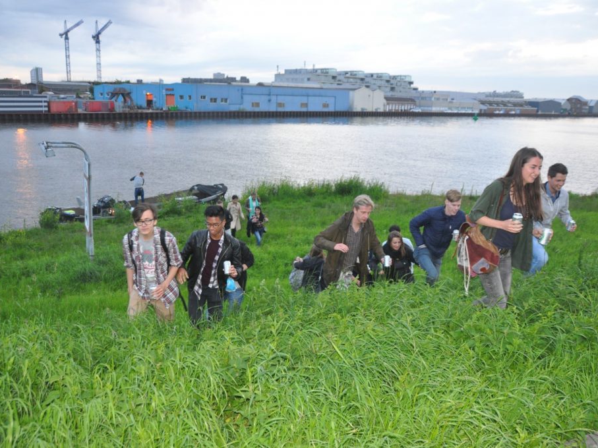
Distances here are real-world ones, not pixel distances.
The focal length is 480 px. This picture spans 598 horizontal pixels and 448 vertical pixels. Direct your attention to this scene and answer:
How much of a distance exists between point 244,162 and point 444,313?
40.4 meters

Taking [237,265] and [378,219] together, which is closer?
[237,265]

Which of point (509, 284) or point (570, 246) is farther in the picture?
point (570, 246)

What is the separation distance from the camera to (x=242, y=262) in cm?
574

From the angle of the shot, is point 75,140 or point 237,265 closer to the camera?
point 237,265

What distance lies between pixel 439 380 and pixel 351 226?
288cm

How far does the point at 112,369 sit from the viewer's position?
3.72 metres

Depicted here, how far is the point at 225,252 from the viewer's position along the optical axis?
5.51 metres

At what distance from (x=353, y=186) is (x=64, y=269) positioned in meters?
14.9

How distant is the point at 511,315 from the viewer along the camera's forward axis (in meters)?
4.55

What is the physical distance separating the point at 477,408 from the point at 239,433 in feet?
5.33

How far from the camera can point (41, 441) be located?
2.79 m

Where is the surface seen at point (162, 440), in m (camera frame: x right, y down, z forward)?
(-0.83, 1.32, 2.95)

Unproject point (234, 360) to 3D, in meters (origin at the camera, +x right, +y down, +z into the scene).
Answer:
(-0.49, 1.04, 3.67)

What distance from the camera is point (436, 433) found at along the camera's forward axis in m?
3.05

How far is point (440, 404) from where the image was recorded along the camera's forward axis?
10.9 ft

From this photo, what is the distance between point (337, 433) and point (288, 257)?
26.8 feet

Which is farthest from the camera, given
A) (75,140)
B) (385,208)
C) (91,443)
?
(75,140)

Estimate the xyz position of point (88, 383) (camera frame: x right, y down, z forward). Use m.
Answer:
(-1.51, 1.15, 3.46)

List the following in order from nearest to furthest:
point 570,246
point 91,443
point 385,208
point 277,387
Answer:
point 91,443, point 277,387, point 570,246, point 385,208

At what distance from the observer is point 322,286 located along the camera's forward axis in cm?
652

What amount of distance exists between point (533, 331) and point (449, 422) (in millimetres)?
1688

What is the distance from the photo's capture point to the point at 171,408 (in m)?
3.21
